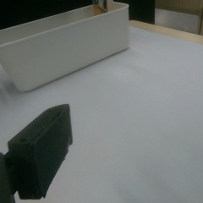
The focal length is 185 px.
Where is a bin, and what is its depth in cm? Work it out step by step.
Pixel: (66, 47)
Opposite edges: (1, 63), (128, 28)
Size in pixels = sqrt((128 - 1)**2 + (63 - 28)**2) = 132 px
Physical size ~ 25.9 cm
Distance from the camera = focal length * physical size / size in pixels = 185 * 25.9 / 132 = 36.3 cm
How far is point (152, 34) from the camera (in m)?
0.504
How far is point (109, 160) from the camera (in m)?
0.217
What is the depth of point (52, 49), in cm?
33.1
